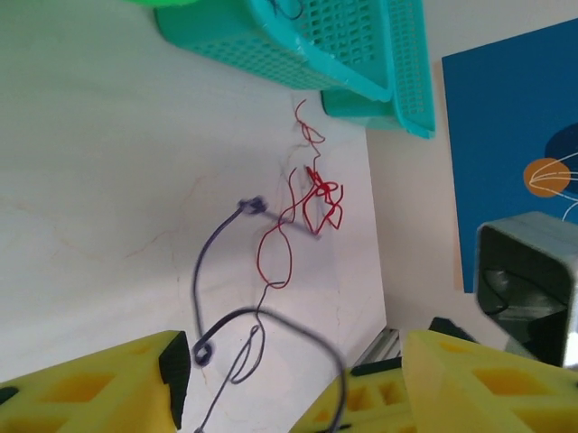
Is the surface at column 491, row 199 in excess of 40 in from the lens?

No

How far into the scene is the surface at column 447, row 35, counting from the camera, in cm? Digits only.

60.7

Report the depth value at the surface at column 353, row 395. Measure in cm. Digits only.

13.1

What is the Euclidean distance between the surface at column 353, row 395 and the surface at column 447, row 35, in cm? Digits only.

65.7

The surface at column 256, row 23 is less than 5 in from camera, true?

No

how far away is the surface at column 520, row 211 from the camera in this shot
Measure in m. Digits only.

0.573

